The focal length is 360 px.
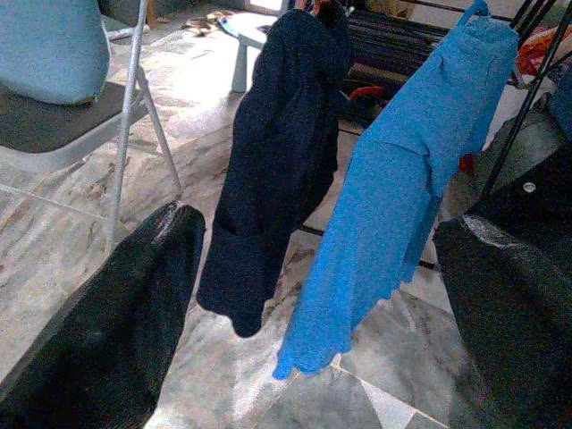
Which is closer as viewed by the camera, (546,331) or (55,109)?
(546,331)

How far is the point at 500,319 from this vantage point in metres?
0.07

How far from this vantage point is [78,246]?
3.342 feet

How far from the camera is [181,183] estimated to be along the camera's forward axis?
1275 millimetres

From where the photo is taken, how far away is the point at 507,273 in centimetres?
7.2

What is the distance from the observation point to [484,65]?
36.4cm

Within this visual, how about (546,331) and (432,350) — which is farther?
(432,350)

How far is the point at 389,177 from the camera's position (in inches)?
15.06

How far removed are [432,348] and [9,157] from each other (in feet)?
3.49

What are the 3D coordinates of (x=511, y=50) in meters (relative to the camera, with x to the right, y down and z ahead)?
(0.235, -0.167, 0.382)

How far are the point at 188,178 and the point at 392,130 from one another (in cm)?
104.6

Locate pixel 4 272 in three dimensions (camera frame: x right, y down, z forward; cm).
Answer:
(-73.1, 16.2, 92.9)

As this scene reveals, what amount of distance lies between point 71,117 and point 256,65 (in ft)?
1.91

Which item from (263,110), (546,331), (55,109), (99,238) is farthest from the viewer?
(99,238)

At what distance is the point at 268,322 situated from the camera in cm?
94.8

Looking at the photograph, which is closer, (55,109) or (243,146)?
(243,146)

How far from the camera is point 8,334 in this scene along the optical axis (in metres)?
0.82

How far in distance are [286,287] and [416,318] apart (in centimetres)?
37.5

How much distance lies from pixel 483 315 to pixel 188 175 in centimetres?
130.1

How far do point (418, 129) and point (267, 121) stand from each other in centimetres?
15.8

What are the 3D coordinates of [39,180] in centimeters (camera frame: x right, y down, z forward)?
(-80.6, -9.2, 117.1)

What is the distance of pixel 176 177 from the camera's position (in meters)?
1.19

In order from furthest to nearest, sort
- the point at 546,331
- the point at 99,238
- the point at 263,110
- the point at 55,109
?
the point at 99,238, the point at 55,109, the point at 263,110, the point at 546,331
